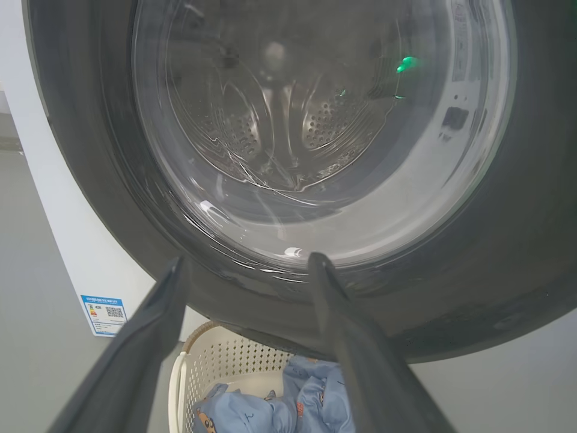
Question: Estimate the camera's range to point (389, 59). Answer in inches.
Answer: 11.9 in.

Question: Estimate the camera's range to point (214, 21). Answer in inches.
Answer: 10.5 in.

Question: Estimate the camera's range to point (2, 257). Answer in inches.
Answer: 23.9 in.

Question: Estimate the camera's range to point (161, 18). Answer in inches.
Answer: 9.7 in.

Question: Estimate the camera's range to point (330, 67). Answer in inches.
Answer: 12.1 in.

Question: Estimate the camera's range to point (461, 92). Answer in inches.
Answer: 12.4 in.

